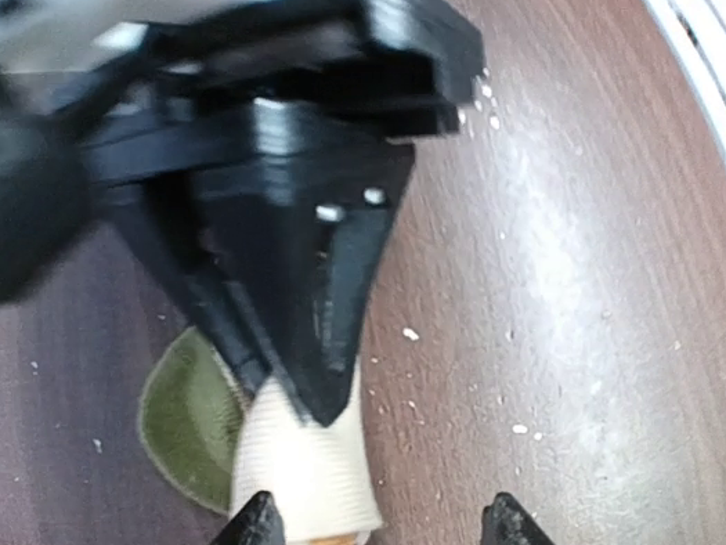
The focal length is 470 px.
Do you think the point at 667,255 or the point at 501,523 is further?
the point at 667,255

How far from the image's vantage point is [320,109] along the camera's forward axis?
8.1 centimetres

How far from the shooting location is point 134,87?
7.7cm

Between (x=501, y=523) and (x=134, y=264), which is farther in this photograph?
(x=134, y=264)

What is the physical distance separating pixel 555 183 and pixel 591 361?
68 millimetres

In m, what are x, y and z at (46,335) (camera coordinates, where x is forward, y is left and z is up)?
(0.170, 0.138, -0.027)

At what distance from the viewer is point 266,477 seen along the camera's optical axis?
11.2 cm

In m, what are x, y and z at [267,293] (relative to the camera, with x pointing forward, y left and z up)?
(0.093, 0.019, -0.004)

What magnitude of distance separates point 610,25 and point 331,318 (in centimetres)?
19.2

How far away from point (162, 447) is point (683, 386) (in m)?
0.195

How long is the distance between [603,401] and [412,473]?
0.072 m

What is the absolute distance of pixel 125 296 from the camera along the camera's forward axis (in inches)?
6.70

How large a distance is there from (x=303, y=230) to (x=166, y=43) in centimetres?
4.3

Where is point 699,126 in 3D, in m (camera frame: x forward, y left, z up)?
(0.166, -0.151, 0.066)

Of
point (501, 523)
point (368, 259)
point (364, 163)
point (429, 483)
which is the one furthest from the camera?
point (429, 483)

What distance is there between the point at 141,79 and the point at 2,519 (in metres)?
0.215

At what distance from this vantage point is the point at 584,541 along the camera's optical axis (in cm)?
13.6

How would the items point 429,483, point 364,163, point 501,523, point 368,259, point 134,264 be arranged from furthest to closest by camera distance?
1. point 134,264
2. point 429,483
3. point 368,259
4. point 364,163
5. point 501,523

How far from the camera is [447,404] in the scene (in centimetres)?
15.2

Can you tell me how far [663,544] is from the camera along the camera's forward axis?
131mm

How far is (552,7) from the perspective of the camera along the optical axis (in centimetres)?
18.4

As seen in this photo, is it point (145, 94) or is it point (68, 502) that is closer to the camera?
point (145, 94)

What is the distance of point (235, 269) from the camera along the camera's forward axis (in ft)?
0.300
